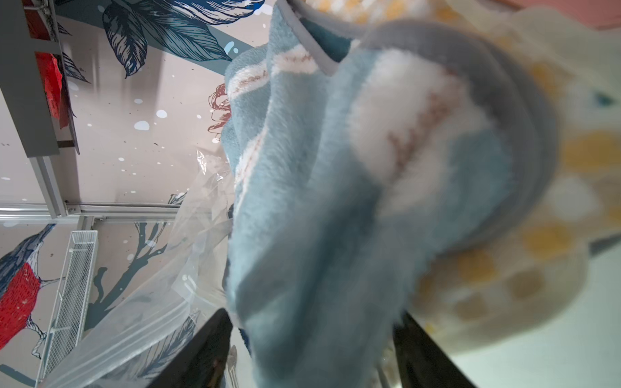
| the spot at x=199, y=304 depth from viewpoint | 290 mm |
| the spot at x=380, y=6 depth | 169 mm |
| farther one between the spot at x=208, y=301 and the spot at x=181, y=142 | The spot at x=181, y=142 |
